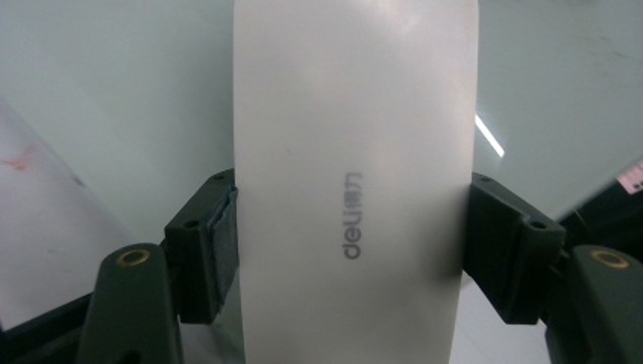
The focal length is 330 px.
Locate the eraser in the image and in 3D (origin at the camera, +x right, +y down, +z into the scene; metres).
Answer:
(354, 182), at (0.009, 0.000, 0.086)

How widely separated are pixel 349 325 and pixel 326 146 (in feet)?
0.165

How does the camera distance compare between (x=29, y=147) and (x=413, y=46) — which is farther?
(x=29, y=147)

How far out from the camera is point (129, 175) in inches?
5.14

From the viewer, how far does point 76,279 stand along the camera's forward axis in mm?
111

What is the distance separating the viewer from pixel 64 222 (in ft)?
0.384

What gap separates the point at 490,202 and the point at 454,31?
45 millimetres

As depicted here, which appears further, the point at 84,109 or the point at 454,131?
the point at 84,109

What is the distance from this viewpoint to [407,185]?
86mm

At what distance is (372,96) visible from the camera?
0.084 metres

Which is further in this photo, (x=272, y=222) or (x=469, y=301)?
(x=469, y=301)

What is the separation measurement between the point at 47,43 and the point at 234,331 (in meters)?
0.131

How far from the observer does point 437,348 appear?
9.4 centimetres

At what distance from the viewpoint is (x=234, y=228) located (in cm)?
8.5

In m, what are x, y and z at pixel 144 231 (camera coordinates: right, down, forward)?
(-0.071, 0.020, 0.132)

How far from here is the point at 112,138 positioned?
0.424 ft

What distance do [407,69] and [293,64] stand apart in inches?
1.14

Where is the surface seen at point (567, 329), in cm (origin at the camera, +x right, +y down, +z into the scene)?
(4.7, 2.8, 6.3)
